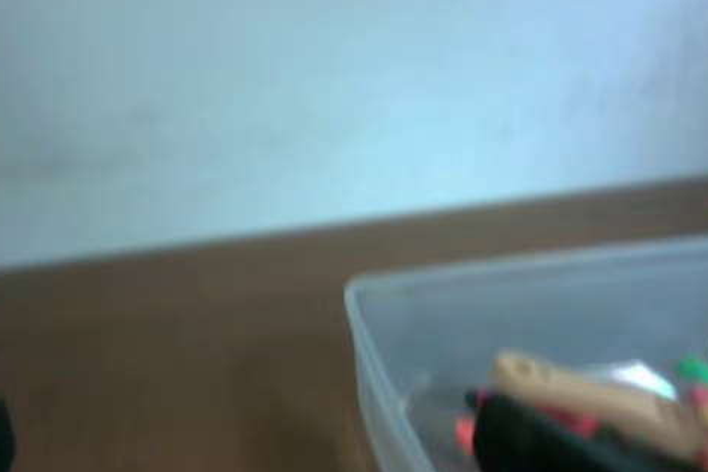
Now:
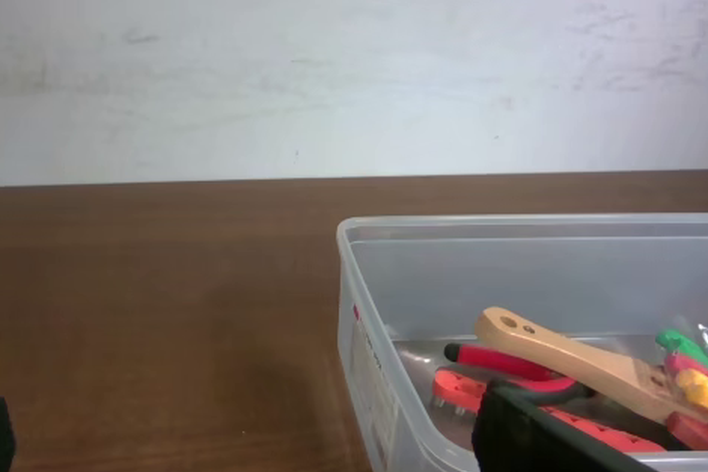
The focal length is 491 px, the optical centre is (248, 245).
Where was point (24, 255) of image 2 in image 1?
[56, 333]
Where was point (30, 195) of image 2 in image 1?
[57, 270]
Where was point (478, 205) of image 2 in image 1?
[489, 238]
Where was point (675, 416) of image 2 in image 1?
[703, 453]
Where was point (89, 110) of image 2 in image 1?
[105, 186]
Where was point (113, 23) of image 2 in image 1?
[121, 105]
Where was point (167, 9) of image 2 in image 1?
[170, 87]
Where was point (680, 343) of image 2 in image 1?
[701, 373]
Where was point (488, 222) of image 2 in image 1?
[491, 271]
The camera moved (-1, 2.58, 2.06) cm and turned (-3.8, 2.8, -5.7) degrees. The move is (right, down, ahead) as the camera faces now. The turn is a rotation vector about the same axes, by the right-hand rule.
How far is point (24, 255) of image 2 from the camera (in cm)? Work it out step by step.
Match in image 1: (56, 333)
Lens distortion: small
Corrected for the turn = (56, 333) rotated by (3.8, -2.8, 5.7) degrees = (23, 280)
Disparity in y = 280 - 255 = 25 px
Pixels from centre = 280 - 245 = 35 px
Depth = (focal length * move down - pixels from centre * move ahead) / disparity = (491 * 2.58 - 35 * 2.06) / 25 = (1266.78 - 72.1) / 25 = 1194.68 / 25 = 47.8 cm
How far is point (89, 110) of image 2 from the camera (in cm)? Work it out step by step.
Match in image 1: (105, 186)
Lens distortion: small
Corrected for the turn = (105, 186) rotated by (3.8, -2.8, 5.7) degrees = (85, 136)
Disparity in y = 136 - 110 = 26 px
Pixels from centre = 136 - 245 = -109 px
Depth = (focal length * move down - pixels from centre * move ahead) / disparity = (491 * 2.58 - (-109) * 2.06) / 26 = (1266.78 - (-224.54)) / 26 = 1491.32 / 26 = 57.4 cm
